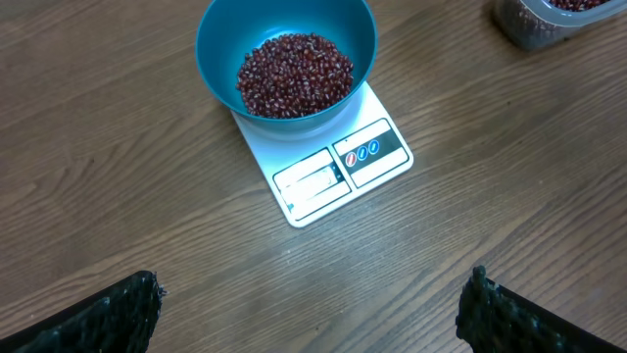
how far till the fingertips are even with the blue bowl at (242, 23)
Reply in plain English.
The remaining forward travel before the fingers are even with the blue bowl at (242, 23) is 305 mm.
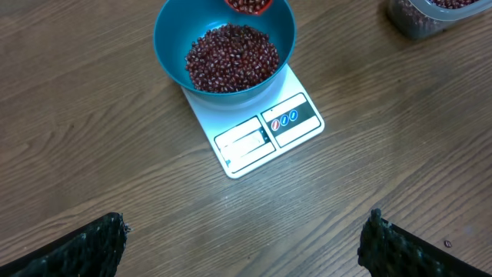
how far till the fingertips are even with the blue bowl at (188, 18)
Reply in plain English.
The remaining forward travel before the fingers are even with the blue bowl at (188, 18) is 302 mm.
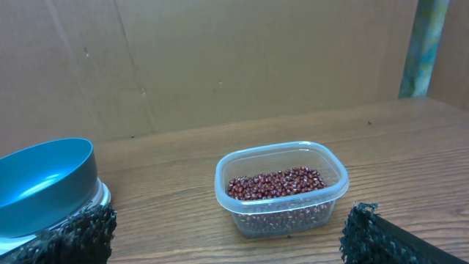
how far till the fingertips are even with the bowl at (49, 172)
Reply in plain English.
The remaining forward travel before the fingers are even with the bowl at (49, 172) is 260 mm.
